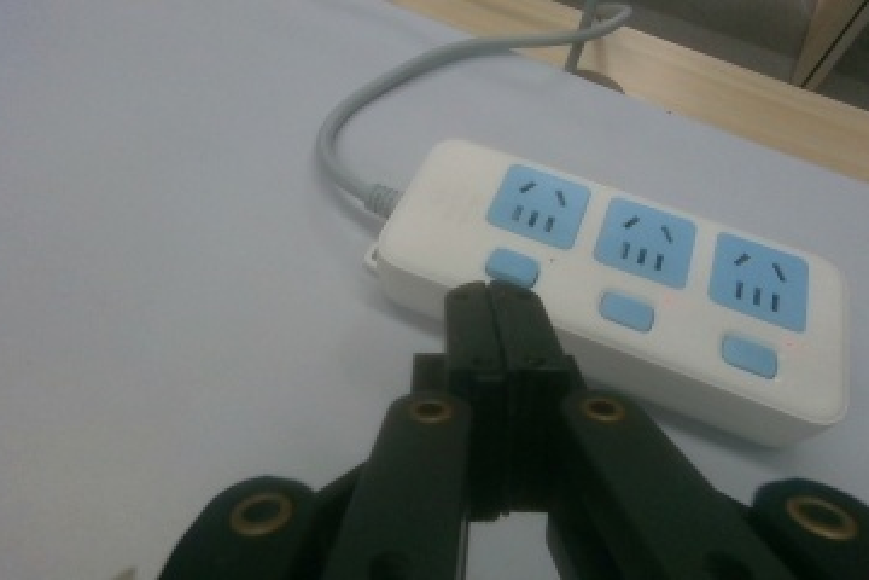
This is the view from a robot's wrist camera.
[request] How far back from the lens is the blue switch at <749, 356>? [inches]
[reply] Approximately 6.8 in.
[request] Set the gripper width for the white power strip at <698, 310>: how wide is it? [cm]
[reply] Approximately 7.2 cm.
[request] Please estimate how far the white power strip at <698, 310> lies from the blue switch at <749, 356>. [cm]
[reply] Approximately 2.1 cm.
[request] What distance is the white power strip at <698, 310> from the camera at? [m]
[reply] Approximately 0.181 m.
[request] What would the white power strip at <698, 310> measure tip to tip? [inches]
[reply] Approximately 6.4 in.
